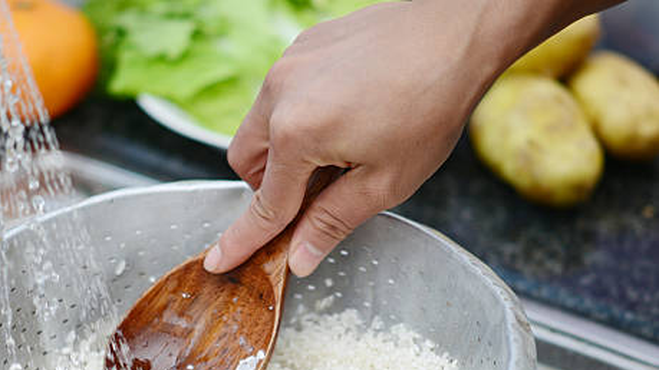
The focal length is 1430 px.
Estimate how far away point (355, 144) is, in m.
0.610
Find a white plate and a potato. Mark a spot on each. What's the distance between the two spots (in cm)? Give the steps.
White plate: at (180, 121), depth ≈ 84.7 cm
Potato: at (537, 139), depth ≈ 81.7 cm
Gap across the image ≈ 20.6 cm
Depth gap = 84.7 - 81.7 = 3.0 cm
Total distance = √(gap across the image² + depth gap²) = √(20.6² + 3.0²) = 20.8 cm
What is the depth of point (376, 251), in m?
0.673
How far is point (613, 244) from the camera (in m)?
0.814
